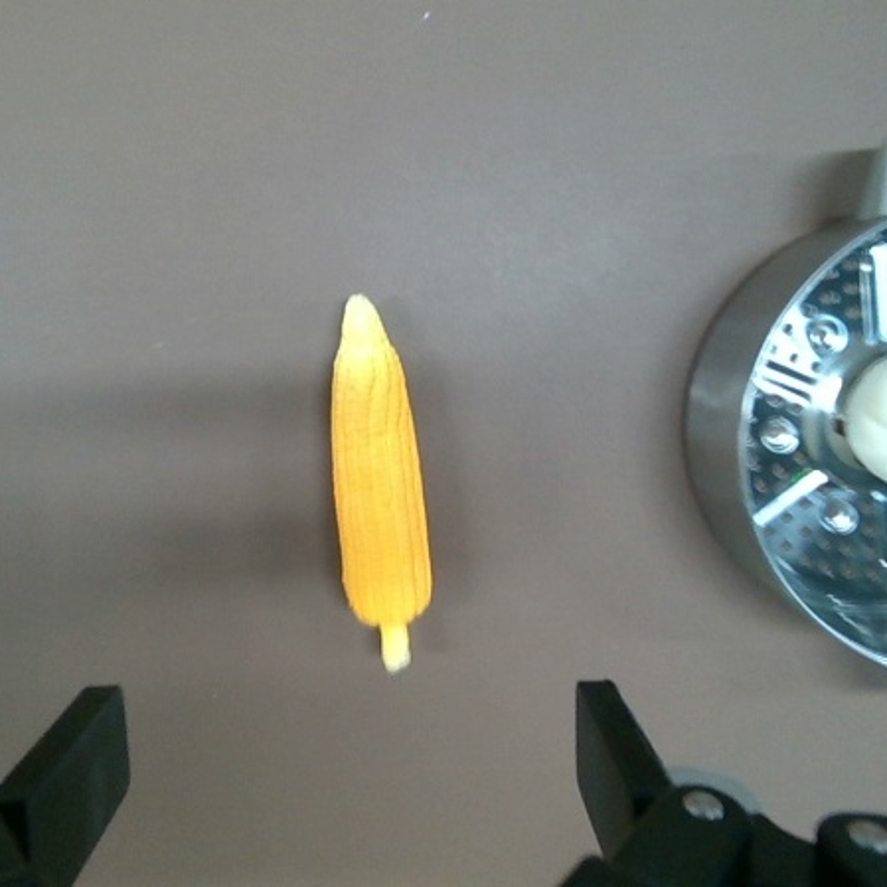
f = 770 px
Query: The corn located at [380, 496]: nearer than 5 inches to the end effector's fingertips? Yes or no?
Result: no
